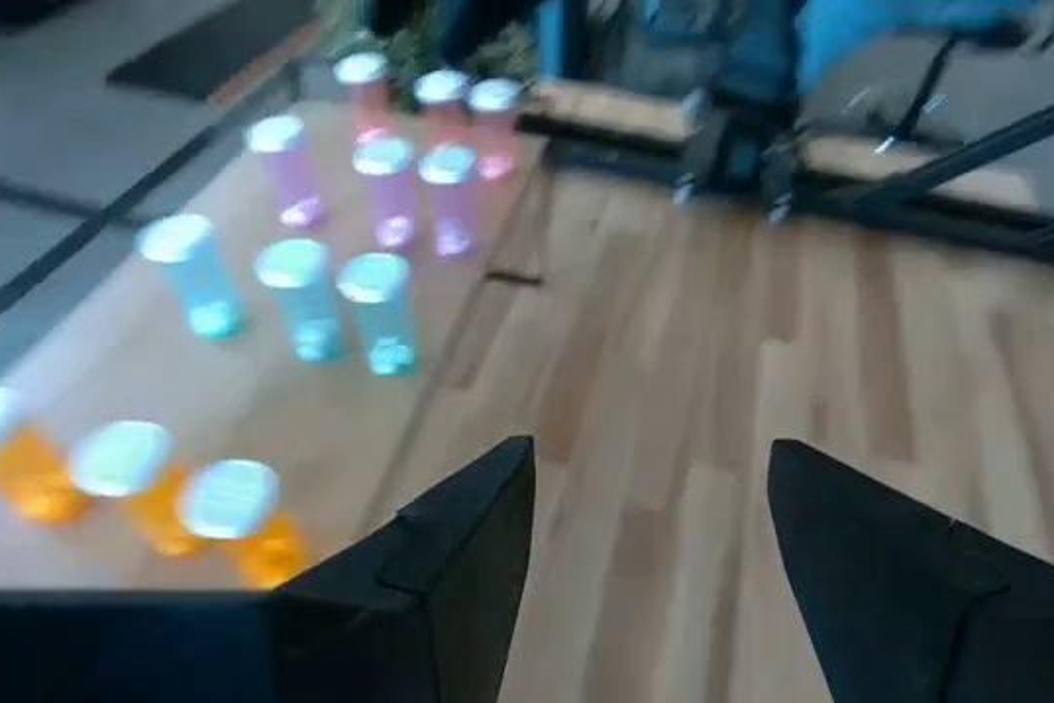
How wide do my fingers need to spread to hold the white cap near (230, 497)?
30mm
Please report the distance between the lens and the white cap near (230, 497).
211mm
I need the actual distance from the pink white-capped bottle near (277, 134) to the white cap near (230, 497), not the on-screen one.
234mm
Could you estimate how far the pink white-capped bottle near (277, 134) is from the camera?
356mm
